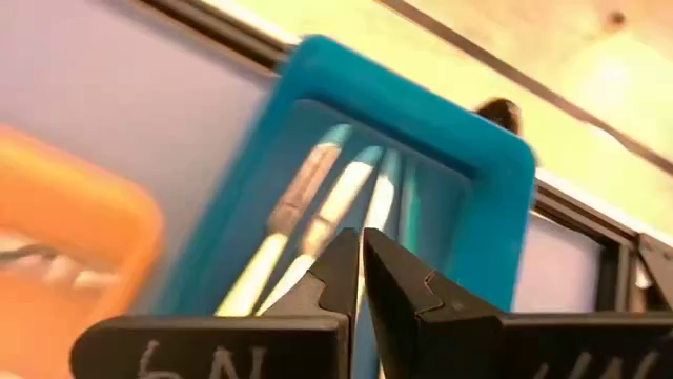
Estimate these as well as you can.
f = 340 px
<question>Give me the range from the camera to pixel column 149, row 232. Reply in plain English.</question>
<answer>From the look of it, pixel column 149, row 232 is 6.9 inches from the camera.</answer>
<question>distance pixel column 434, row 37 and pixel column 343, row 288
Reply in plain English.</question>
<answer>Pixel column 434, row 37 and pixel column 343, row 288 sit about 55.3 inches from each other.</answer>
<question>Pixel column 345, row 197 and pixel column 626, row 106: distance? Reply in plain English.</question>
<answer>A string stretched from pixel column 345, row 197 to pixel column 626, row 106 would measure 67.8 inches.</answer>
<question>Camera-to-pixel column 434, row 37 range? Reply in plain English.</question>
<answer>In camera coordinates, pixel column 434, row 37 has a depth of 50.7 inches.</answer>
